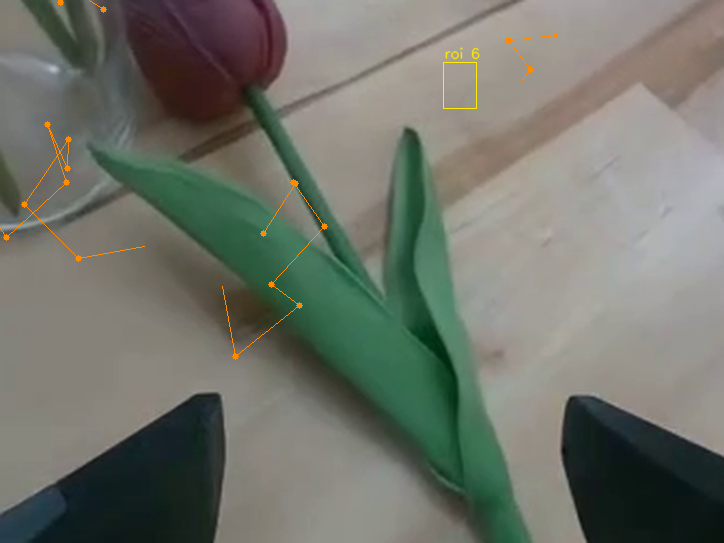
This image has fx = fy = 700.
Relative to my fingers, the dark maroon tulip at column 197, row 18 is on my left.
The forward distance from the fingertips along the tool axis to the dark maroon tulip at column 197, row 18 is 0.082 meters.
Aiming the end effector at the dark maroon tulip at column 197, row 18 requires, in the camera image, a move up.
